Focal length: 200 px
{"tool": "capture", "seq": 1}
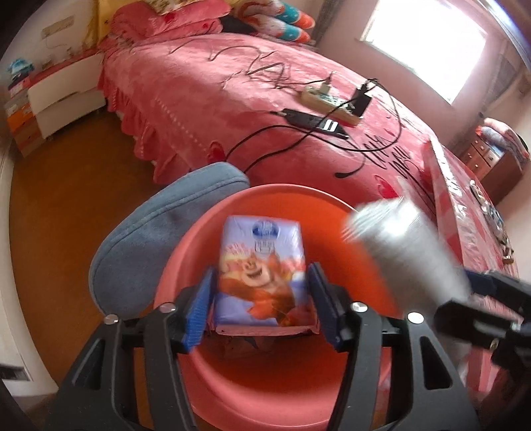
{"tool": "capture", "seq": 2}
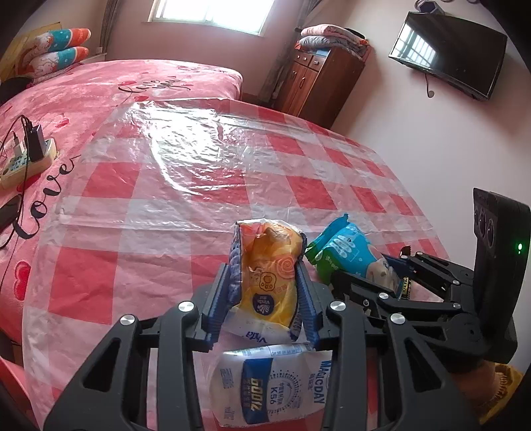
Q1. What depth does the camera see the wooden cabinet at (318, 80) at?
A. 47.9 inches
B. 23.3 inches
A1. A

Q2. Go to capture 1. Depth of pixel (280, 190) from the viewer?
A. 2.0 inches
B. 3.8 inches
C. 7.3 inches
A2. C

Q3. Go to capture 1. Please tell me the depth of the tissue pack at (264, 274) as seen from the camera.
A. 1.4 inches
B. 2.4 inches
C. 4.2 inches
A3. C

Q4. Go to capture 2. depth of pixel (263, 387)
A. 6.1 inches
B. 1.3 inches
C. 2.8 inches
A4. C

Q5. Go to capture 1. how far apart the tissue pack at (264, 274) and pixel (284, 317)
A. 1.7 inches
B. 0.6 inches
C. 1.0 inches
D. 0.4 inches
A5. C

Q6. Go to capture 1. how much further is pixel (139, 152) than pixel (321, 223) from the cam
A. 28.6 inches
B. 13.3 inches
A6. B

